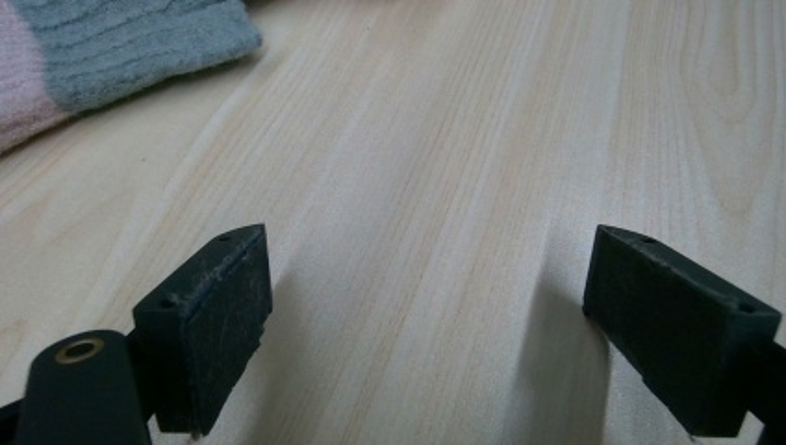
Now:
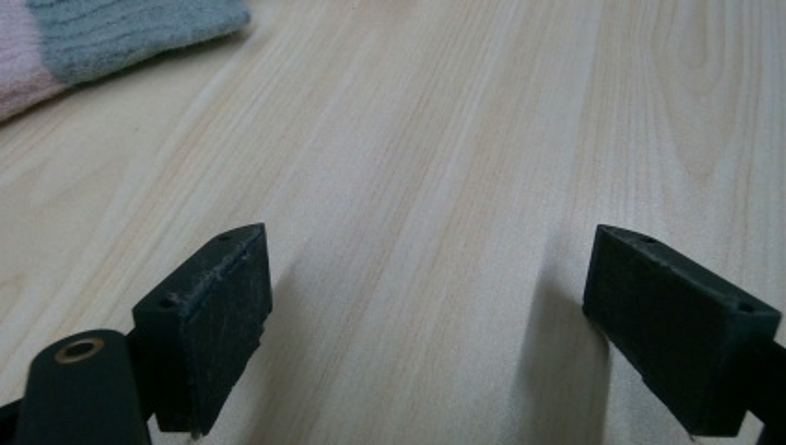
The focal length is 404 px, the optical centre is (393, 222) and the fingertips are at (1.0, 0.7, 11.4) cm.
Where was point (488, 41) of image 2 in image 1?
[509, 65]
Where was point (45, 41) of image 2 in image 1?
[49, 68]
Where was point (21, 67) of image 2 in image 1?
[24, 97]
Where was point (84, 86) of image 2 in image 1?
[89, 113]
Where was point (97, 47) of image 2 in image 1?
[103, 74]
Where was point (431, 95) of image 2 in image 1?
[451, 123]
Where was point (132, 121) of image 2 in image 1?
[139, 151]
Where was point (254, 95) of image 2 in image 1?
[267, 123]
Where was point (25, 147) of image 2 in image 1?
[27, 179]
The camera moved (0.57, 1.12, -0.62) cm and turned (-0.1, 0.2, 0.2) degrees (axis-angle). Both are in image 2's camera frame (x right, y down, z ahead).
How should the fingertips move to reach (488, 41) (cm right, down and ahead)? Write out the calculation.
In image 1: (509, 65)
Lens distortion: small
Without the rotation = (509, 65) rotated by (0.1, -0.2, -0.2) degrees = (507, 64)
Shift in y = 64 - 41 = 23 px
Pixels from centre = 64 - 222 = -158 px
Depth = (focal length × move down - pixels from centre × move ahead) / shift = (404 × 1.12 - (-158) × (-0.62)) / 23 = (452.48 - 97.96) / 23 = 354.52 / 23 = 15.4 cm
Right of the camera = (x - centre x) × depth / focal length = (488 - 393) × 15.4 / 404 = 3.6 cm
Down from the camera = (y - centre y) × depth / focal length = (41 - 222) × 15.4 / 404 = -6.9 cm
Offset = (right, down, depth) - fingertips = (3.6, -6.9, 15.4) - (1.0, 0.7, 11.4) = (2.6, -7.6, 4.0) cm
Between the fingers? no
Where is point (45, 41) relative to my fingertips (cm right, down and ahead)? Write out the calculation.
In image 1: (49, 68)
Lens distortion: small
Without the rotation = (49, 68) rotated by (0.1, -0.2, -0.2) degrees = (46, 68)
Shift in y = 68 - 41 = 27 px
Pixels from centre = 68 - 222 = -154 px
Depth = (focal length × move down - pixels from centre × move ahead) / shift = (404 × 1.12 - (-154) × (-0.62)) / 27 = (452.48 - 95.48) / 27 = 357 / 27 = 13.2 cm
Right of the camera ≈ -11.5 cm
Down from the camera ≈ -6.0 cm
Offset = (right, down, depth) - fingertips = (-11.5, -6.0, 13.2) - (1.0, 0.7, 11.4) = (-12.5, -6.7, 1.8) cm
Between the fingers? no
